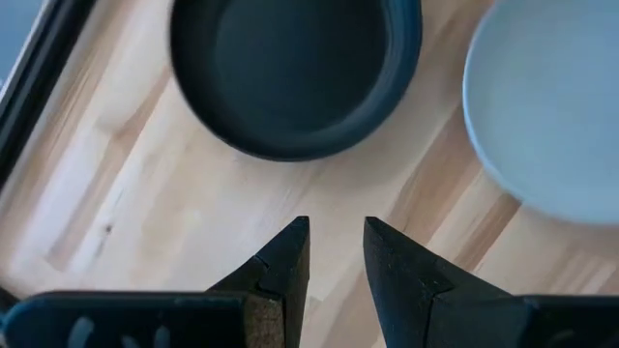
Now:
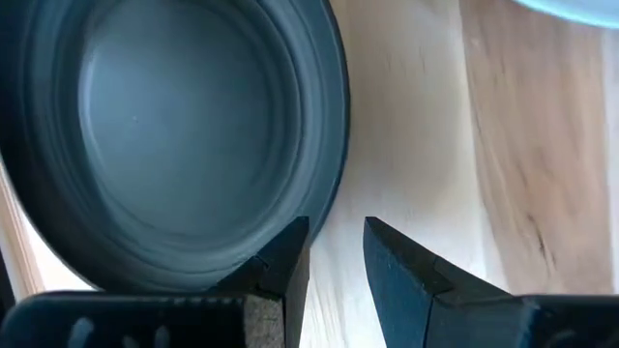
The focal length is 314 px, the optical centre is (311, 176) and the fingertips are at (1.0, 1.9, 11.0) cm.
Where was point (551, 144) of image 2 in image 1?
[436, 194]
